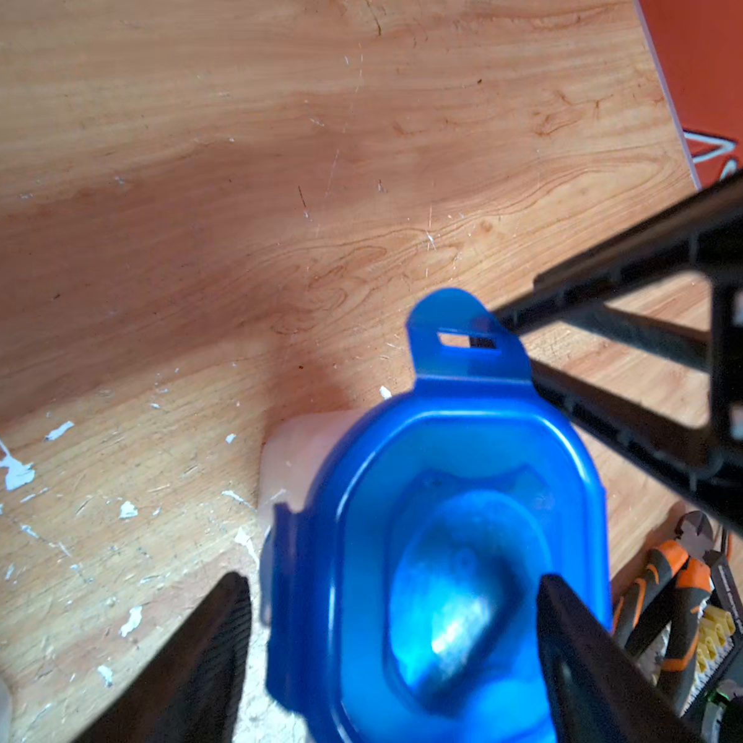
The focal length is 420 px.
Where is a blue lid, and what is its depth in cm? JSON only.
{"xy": [374, 636], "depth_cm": 8.4}
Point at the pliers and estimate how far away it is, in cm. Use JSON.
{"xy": [675, 558], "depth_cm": 30.7}
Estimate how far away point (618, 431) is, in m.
0.118
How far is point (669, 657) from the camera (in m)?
0.293
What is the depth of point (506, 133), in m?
0.303
